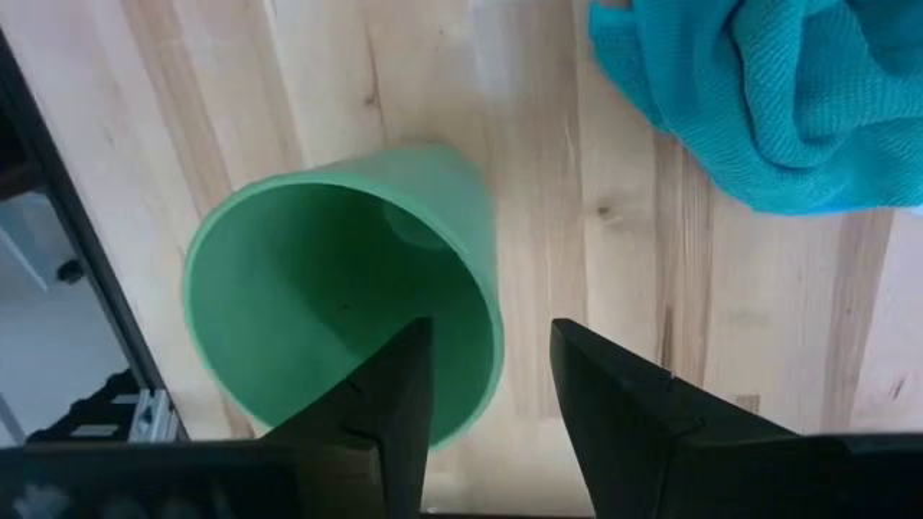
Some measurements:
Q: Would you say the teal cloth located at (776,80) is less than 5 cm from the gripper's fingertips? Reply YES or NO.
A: NO
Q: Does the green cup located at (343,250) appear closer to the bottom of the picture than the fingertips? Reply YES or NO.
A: NO
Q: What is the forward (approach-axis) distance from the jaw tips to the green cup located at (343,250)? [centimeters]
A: 8.8 cm
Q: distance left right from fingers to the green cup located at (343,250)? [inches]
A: left by 2.3 in
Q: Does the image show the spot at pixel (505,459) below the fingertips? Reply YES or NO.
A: YES
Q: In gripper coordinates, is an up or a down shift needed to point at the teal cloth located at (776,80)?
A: up
